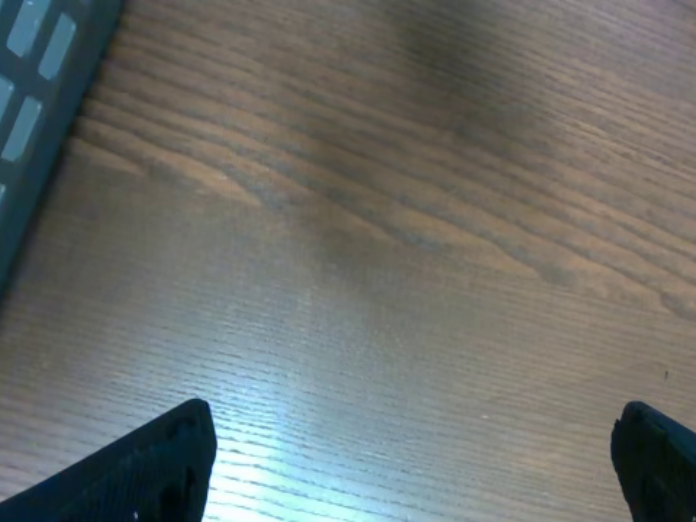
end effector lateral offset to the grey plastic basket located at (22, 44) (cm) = left 13.8
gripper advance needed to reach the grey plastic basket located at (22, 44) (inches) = 4.4
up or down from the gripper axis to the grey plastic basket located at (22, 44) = up
